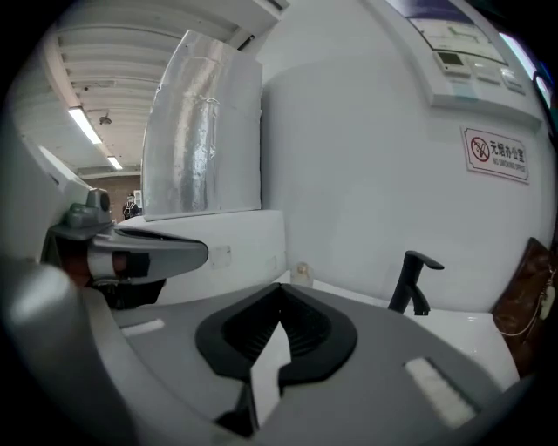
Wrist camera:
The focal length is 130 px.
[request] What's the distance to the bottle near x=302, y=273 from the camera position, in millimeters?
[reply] About 333 millimeters.
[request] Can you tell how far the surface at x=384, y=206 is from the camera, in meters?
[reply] Roughly 0.279 meters from the viewpoint.
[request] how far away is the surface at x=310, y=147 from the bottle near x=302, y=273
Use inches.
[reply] Best guess: 14.9 inches.
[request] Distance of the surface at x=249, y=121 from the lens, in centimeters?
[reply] Looks like 38.8 centimeters.
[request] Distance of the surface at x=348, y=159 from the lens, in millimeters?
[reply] The camera is 321 millimeters from the surface at x=348, y=159.
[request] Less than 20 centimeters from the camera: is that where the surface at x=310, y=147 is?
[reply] no
